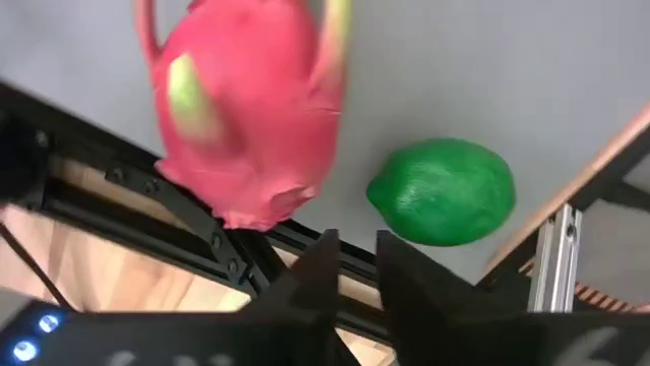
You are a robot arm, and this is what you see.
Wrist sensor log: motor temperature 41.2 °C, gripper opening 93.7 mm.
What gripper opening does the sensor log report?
The reported gripper opening is 93.7 mm.
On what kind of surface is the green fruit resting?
The green fruit is resting on a plain grey surface.
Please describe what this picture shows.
A robot's wrist or gripper camera looks down on a pink dragon fruit and a green lime lying on a grey surface, with black metal framing and a wooden floor at the edges.
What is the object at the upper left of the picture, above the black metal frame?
A pink dragon fruit.
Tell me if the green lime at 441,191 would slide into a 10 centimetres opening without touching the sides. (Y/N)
Y.
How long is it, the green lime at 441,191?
8.6 centimetres.
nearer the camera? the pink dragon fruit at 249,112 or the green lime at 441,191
The pink dragon fruit.
